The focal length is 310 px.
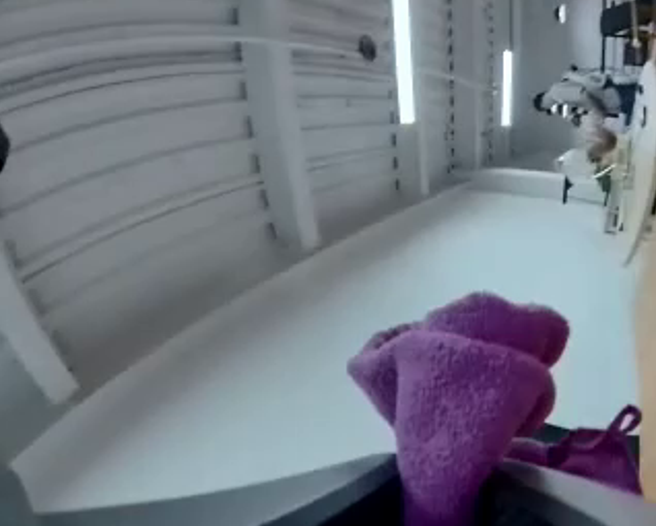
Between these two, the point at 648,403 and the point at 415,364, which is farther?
the point at 648,403

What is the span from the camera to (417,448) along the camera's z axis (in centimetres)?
7.5

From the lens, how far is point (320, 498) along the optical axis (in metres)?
0.06

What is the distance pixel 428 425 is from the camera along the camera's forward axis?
0.246ft

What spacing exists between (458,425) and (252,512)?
5.5cm

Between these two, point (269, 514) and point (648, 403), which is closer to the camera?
point (269, 514)

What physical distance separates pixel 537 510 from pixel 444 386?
4.0cm

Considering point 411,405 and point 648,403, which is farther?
point 648,403

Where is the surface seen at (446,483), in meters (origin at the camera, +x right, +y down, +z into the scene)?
(0.027, 0.059, 0.066)

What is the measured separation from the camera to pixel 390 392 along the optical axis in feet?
0.32

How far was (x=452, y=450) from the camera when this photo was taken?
0.07 m

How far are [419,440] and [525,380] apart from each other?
0.115ft

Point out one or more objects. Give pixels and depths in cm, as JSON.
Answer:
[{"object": "cloth", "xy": [458, 376], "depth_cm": 7.5}]

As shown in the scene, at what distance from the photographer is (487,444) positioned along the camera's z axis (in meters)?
0.07

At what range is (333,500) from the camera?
63mm

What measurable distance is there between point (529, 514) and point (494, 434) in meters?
0.02

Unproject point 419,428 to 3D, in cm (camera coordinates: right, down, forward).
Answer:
(2.3, 4.6, 7.6)

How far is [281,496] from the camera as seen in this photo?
0.07 metres
